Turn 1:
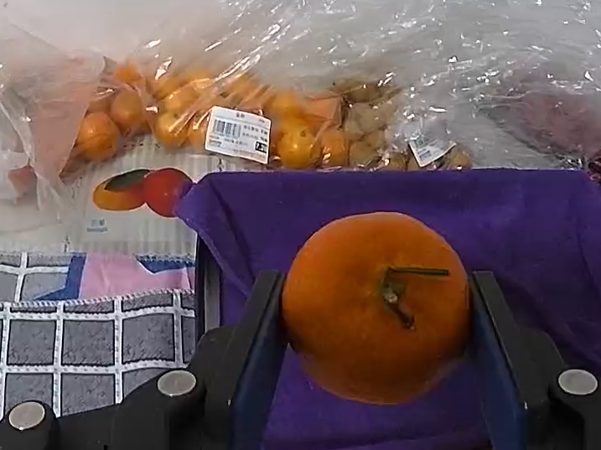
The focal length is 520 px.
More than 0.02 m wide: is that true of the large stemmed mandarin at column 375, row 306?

yes

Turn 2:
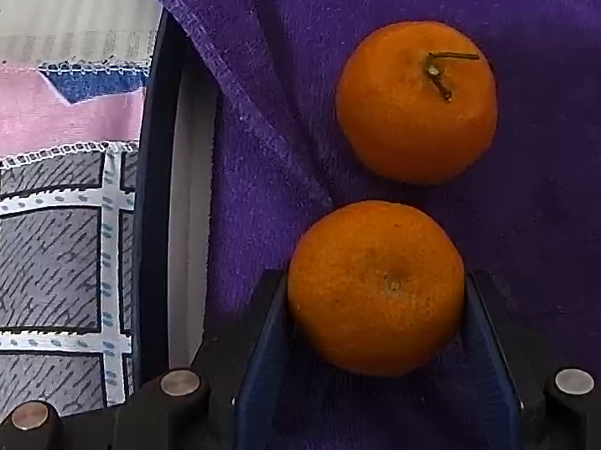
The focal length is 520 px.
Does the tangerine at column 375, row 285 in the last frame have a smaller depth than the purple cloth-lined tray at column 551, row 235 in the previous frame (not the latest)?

yes

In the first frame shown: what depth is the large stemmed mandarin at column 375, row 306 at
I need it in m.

0.094 m

